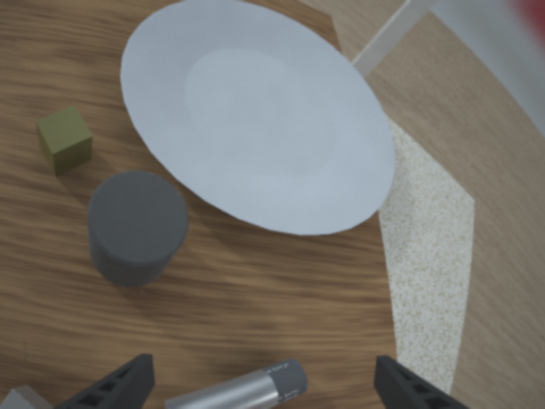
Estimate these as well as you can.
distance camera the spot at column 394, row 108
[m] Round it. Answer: 1.89 meters
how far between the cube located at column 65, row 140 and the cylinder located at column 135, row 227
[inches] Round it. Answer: 3 inches
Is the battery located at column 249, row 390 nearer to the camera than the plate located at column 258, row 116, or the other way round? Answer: The battery
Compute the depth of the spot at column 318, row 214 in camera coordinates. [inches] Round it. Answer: 9 inches
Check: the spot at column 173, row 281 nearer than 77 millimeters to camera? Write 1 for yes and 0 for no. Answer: 0
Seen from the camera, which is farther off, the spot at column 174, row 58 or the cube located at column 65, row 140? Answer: The spot at column 174, row 58
